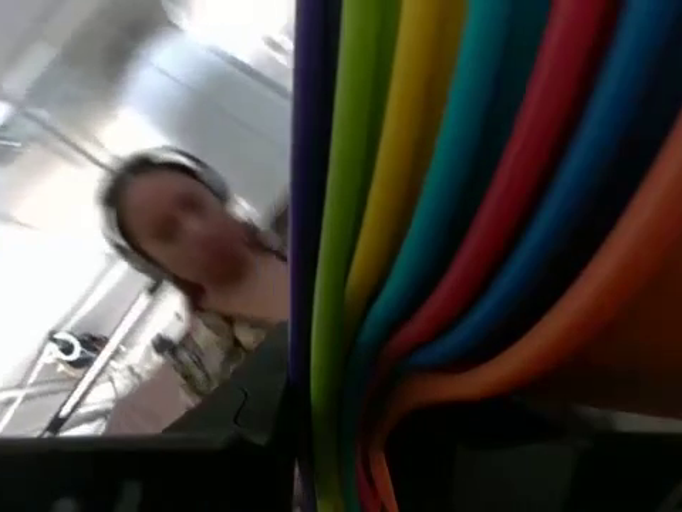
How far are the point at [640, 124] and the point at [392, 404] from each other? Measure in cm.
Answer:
5.3 centimeters
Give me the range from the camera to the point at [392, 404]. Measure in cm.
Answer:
7.9 centimeters
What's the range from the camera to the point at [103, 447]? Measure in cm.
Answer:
3.3 centimeters
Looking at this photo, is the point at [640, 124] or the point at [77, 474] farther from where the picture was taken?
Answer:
the point at [640, 124]
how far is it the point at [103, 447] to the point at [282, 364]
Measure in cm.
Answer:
4.7 centimeters
